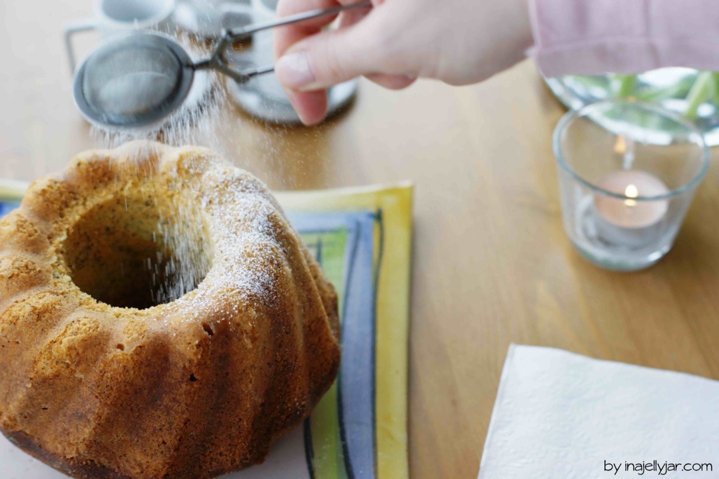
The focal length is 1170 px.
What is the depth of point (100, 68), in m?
0.495
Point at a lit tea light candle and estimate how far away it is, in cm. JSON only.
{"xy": [629, 209], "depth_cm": 54.3}
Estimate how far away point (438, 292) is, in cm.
54.1
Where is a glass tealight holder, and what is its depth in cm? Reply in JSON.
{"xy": [627, 180], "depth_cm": 57.1}
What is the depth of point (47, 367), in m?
0.440
